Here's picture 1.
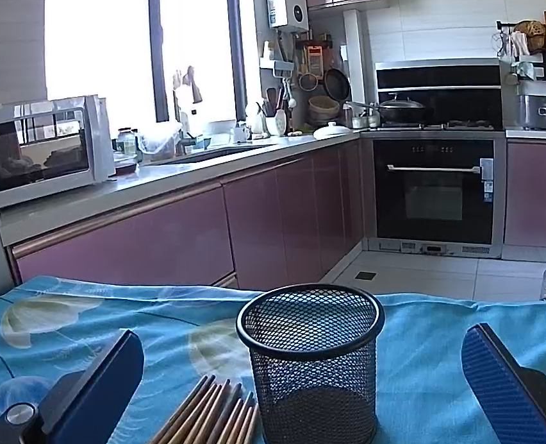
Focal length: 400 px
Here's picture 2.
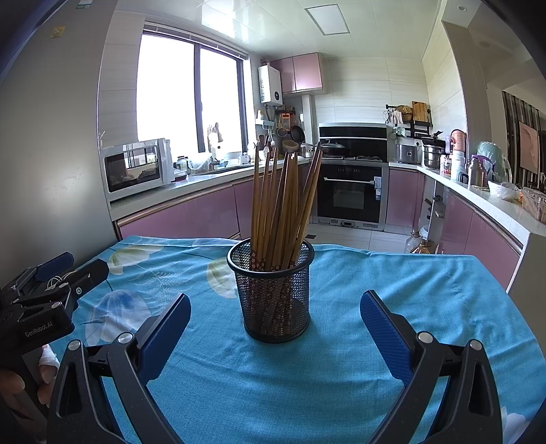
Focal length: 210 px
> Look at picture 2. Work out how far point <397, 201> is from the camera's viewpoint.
196 cm
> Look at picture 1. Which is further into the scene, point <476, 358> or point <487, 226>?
Point <487, 226>
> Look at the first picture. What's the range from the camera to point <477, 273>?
200 cm
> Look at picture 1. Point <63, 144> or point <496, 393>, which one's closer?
Point <496, 393>
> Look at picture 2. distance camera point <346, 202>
228 cm
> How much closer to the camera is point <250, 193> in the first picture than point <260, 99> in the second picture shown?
76 cm
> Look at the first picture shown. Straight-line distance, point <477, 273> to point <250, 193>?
142 cm
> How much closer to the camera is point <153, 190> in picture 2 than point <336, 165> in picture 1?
125 cm
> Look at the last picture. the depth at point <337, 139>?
238 cm
